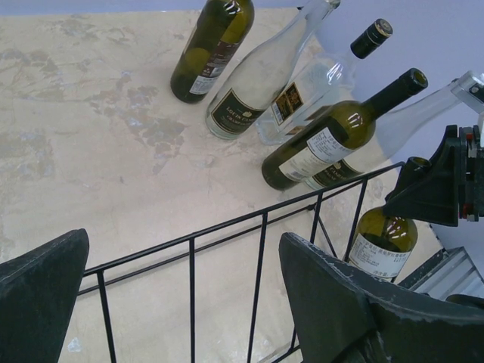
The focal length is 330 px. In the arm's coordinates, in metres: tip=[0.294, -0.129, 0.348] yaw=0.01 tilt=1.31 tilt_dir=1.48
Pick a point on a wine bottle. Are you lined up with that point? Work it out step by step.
Wine bottle: pixel (340, 130)
Spot straight below the gripper: (101, 303)
Error right in the image: about 0.273 m
Error up in the image: about 0.222 m
Image right, in the arm's axes = (cos(yaw), sin(yaw)) = (cos(0.01), sin(0.01)) = (1.000, 0.010)
Image up, in the arm's axes = (-sin(yaw), cos(yaw)) = (-0.010, 1.000)
Move = error right * image right + error up * image up = 0.273 * (1.000, 0.010) + 0.222 * (-0.010, 1.000) = (0.271, 0.225) m
Goal = tip + move = (0.294, -0.129) + (0.271, 0.225) = (0.565, 0.096) m
Length of the move = sqrt(0.271^2 + 0.225^2) = 0.352 m
Lined up (within 0.02 m)? 0.352 >= 0.02, so no
